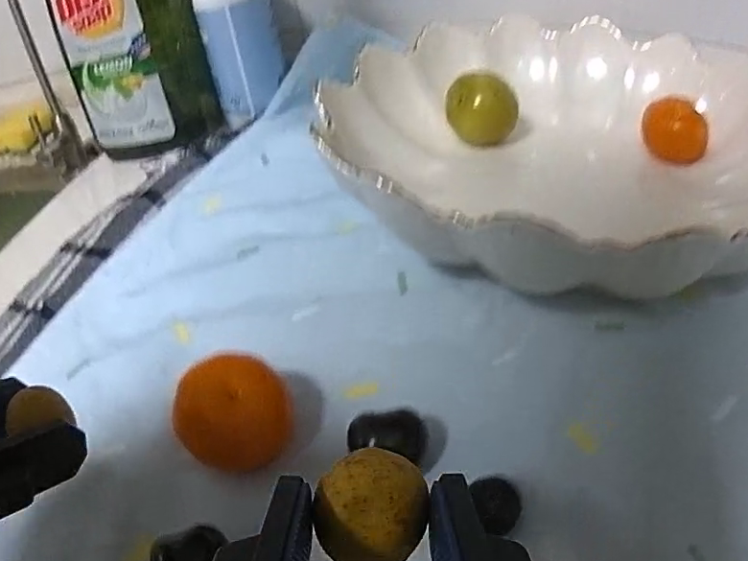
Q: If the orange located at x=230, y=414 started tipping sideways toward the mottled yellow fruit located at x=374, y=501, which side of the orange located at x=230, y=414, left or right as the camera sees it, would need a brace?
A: Right
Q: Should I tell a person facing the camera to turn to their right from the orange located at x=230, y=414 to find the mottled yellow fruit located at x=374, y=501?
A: No
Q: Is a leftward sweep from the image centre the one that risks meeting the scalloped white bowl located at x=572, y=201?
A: No
